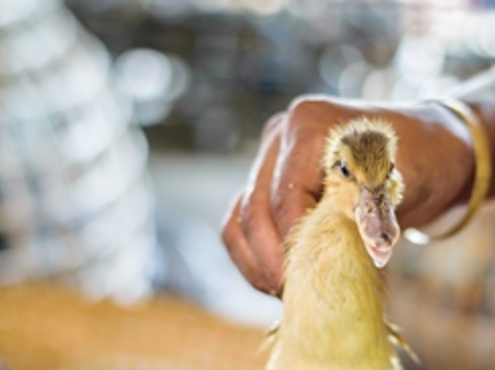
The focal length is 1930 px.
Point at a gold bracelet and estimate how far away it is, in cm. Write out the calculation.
Position in the image: (479, 172)
Opposite edges: (447, 237), (477, 118)
Span in the image = sqrt((477 - 447)^2 + (237 - 118)^2) = 123 px
Physical span: about 6.0 cm
Distance from the camera = focal length * physical span / span in the image = 1930 * 6.0 / 123 = 94.1 cm
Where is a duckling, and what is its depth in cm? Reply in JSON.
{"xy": [336, 336], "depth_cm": 75.8}
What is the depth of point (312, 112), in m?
0.827
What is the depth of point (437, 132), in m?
0.898
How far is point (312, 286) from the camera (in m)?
0.753
